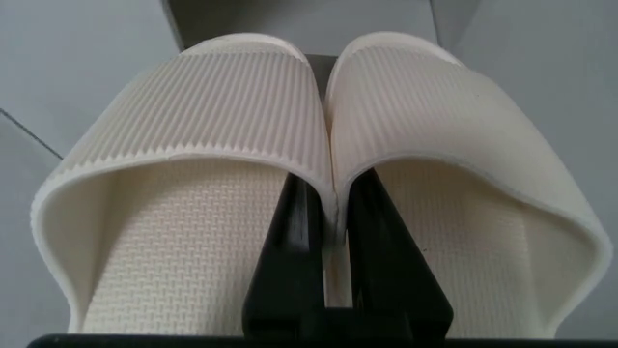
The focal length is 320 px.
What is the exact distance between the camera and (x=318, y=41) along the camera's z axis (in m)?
0.364

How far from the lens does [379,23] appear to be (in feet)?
1.229

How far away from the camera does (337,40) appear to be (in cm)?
36.3

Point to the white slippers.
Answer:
(241, 144)

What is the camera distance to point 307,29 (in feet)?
1.192
